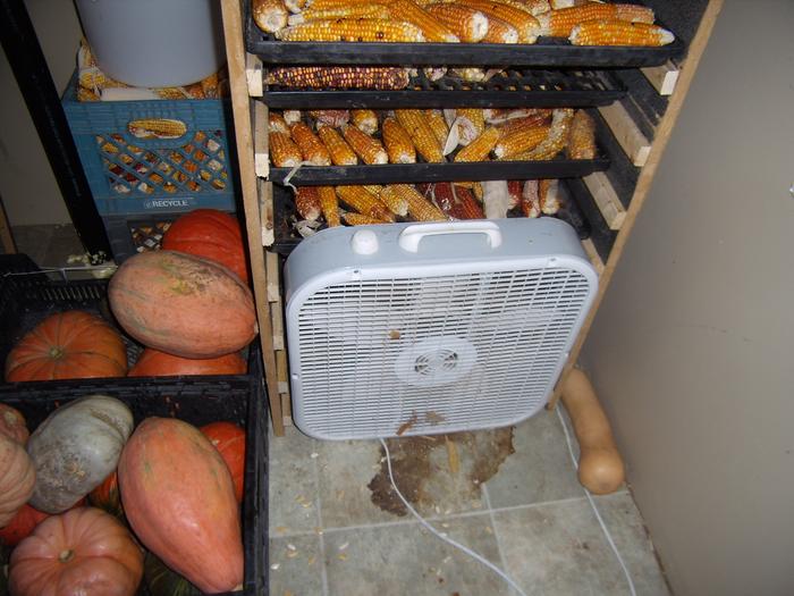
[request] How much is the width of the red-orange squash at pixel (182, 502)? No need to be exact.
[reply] 0.17 metres
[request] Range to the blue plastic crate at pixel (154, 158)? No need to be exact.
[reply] 1.54 metres
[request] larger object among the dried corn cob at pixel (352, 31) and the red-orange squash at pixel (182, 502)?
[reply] the red-orange squash
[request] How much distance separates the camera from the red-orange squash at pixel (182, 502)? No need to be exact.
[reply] 1.14 metres
